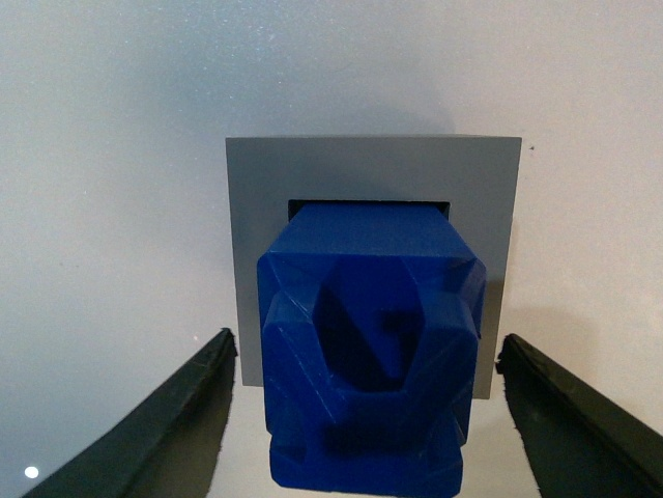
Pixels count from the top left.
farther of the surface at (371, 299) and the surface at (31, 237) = surface at (31, 237)
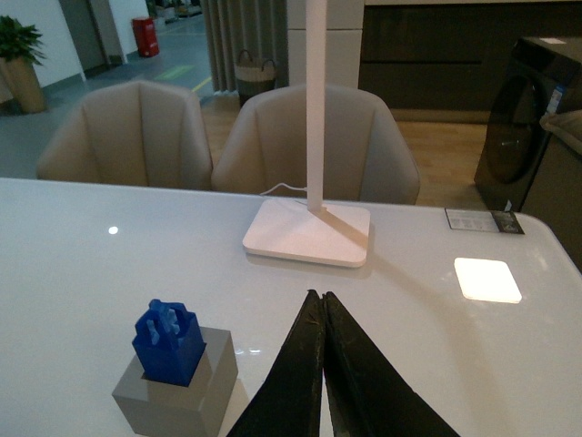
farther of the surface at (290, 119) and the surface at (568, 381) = surface at (290, 119)
